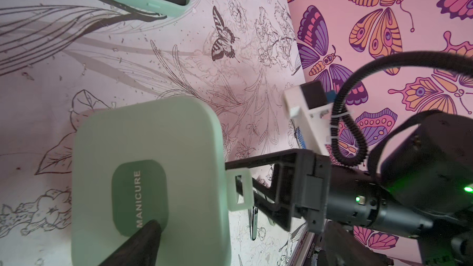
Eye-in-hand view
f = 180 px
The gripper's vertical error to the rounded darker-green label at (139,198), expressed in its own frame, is 1.1 cm up.
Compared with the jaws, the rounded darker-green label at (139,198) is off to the left.
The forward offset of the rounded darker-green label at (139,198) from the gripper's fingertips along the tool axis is 1.2 cm.
